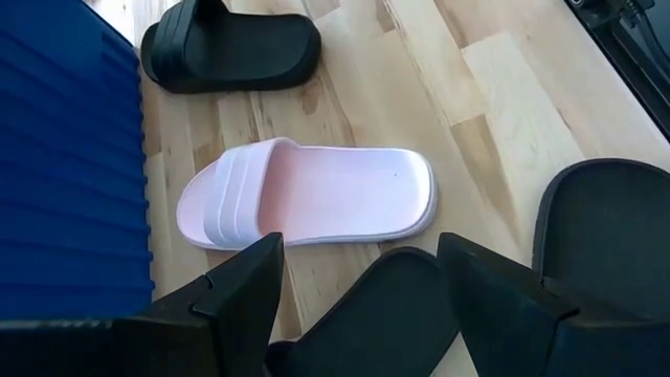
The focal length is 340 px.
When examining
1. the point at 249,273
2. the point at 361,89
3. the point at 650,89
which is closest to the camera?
the point at 249,273

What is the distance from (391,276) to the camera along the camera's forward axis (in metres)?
0.264

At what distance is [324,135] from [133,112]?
259 mm

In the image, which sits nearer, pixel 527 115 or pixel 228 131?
pixel 527 115

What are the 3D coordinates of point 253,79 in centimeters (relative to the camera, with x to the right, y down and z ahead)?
(-8.9, -11.9, 35.8)

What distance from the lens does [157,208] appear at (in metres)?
0.385

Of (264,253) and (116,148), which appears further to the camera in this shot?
(116,148)

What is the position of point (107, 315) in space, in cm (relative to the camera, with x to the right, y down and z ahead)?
(-20.3, 10.9, 29.5)

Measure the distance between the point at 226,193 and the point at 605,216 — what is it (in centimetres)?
28.5

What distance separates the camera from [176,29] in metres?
0.371

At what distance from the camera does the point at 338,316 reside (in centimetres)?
26.7

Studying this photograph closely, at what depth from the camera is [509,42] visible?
297 millimetres

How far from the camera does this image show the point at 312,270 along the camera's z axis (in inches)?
11.89

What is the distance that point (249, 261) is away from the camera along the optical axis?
81 millimetres

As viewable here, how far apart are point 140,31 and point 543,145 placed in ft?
1.779

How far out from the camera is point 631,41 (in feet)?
0.848

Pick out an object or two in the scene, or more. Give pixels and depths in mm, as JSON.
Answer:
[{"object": "black slide", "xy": [387, 308], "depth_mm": 258}]

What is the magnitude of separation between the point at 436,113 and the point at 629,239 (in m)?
0.166
